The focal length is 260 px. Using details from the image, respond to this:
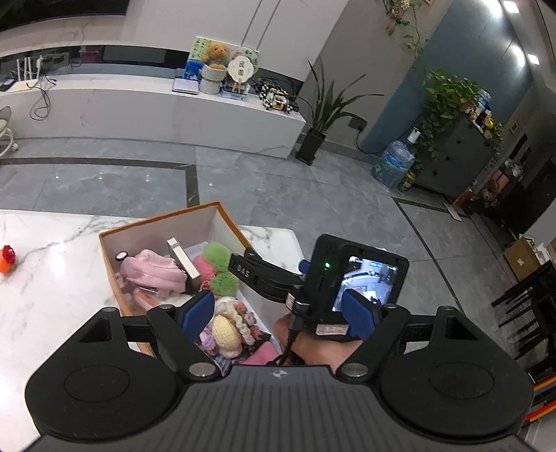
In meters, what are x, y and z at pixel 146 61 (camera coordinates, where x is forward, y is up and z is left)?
(1.094, 0.970, 0.751)

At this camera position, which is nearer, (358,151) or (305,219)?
(305,219)

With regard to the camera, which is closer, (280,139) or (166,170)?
(166,170)

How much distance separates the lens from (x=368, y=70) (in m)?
1.51

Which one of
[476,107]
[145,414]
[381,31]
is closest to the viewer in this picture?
[145,414]

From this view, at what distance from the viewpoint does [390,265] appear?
18.5cm

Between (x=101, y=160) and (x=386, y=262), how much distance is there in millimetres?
1332

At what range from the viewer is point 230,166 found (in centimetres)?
138.0

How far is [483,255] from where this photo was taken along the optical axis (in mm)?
2288

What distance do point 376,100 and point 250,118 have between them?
1.07 meters

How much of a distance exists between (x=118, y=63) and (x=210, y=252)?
1.42 metres

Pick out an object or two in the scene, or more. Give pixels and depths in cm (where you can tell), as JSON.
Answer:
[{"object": "silver-edged case", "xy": [181, 256], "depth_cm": 36.3}, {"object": "orange-rimmed box", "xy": [160, 218], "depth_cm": 35.7}, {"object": "white marble table", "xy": [52, 278]}, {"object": "pink-and-green pompom toy", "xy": [216, 267], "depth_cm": 39.7}, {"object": "small red strawberry toy", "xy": [8, 258]}, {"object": "pink pouch", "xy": [153, 269], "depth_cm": 30.4}]

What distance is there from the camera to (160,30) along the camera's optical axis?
3.190ft

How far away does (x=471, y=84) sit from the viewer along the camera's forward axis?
1487 millimetres

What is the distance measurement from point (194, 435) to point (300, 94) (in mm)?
1825

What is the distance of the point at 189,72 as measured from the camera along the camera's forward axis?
1223 mm

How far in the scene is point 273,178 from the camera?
146.5cm

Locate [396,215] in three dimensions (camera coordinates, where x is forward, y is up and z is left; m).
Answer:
(1.819, 0.130, -0.880)
